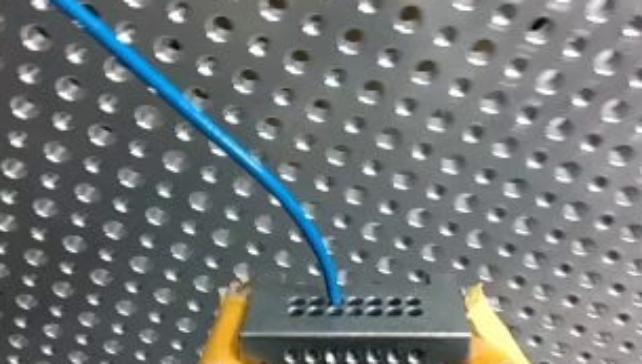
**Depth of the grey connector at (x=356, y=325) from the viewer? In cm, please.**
11.3 cm

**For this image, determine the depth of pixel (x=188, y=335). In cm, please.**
30.1 cm

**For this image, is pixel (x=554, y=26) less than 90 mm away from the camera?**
no

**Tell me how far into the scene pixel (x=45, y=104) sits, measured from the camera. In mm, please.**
238 mm

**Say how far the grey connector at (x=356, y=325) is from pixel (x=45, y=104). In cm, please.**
17.3 cm

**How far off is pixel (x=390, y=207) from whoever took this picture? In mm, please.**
261 mm

